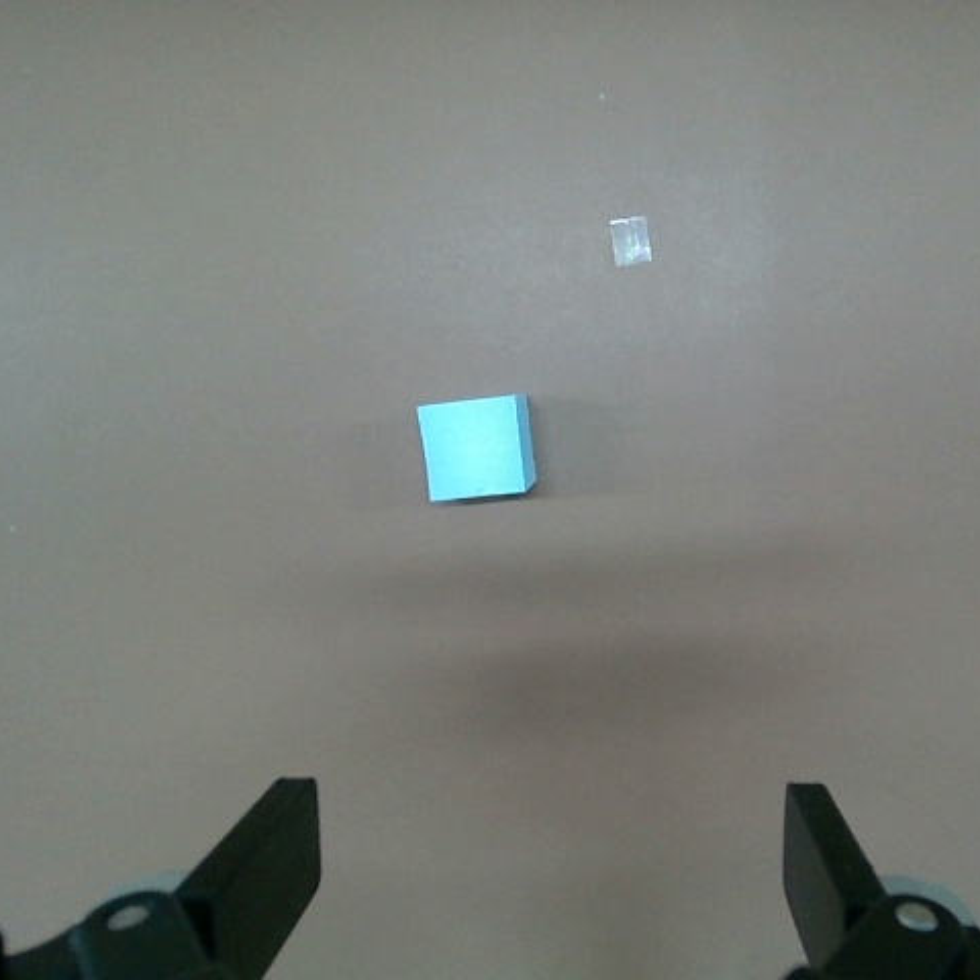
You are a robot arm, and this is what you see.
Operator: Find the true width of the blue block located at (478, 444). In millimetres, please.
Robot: 66
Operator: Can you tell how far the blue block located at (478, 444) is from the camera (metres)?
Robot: 0.492
